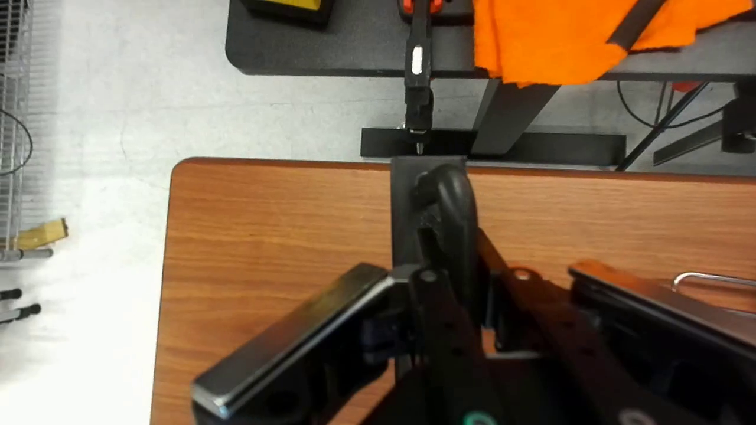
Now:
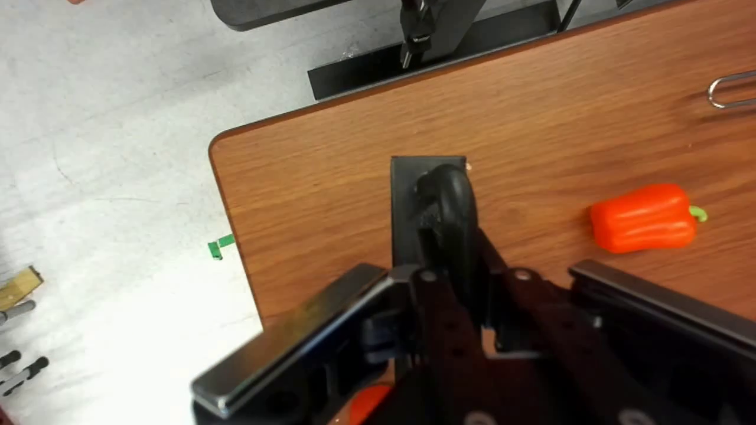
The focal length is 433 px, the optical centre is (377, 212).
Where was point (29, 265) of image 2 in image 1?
[62, 218]
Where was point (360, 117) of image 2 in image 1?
[314, 188]
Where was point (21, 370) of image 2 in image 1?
[14, 309]
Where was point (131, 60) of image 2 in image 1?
[216, 71]
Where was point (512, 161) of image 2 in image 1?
hidden
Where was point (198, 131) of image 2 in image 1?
[247, 149]
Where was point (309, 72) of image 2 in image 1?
[364, 129]
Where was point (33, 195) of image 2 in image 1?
[92, 158]
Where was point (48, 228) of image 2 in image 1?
[91, 190]
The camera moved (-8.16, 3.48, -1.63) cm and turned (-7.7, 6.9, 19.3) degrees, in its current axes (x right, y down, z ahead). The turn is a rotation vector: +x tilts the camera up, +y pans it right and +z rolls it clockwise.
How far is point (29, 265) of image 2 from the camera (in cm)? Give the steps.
In image 1: (62, 218)
Lens distortion: small
With the camera's turn undone = (62, 218) rotated by (7.7, -6.9, -19.3) degrees = (-9, 281)
Parallax in x = -9 - 29 = -38 px
Pixels from centre = -9 - 377 = -386 px
Depth = (focal length × move right - pixels from centre × move ahead) / parallax = (433 × (-8.16) - (-386) × (-1.63)) / (-38) = (-3533.28 - 629.18) / (-38) = -4162.46 / (-38) = 109.5 cm
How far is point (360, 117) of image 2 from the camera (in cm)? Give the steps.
In image 1: (314, 188)
Lens distortion: small
With the camera's turn undone = (314, 188) rotated by (7.7, -6.9, -19.3) degrees = (245, 161)
Parallax in x = 245 - 360 = -115 px
Pixels from centre = 245 - 377 = -132 px
Depth = (focal length × move right - pixels from centre × move ahead) / parallax = (433 × (-8.16) - (-132) × (-1.63)) / (-115) = (-3533.28 - 215.16) / (-115) = -3748.44 / (-115) = 32.6 cm
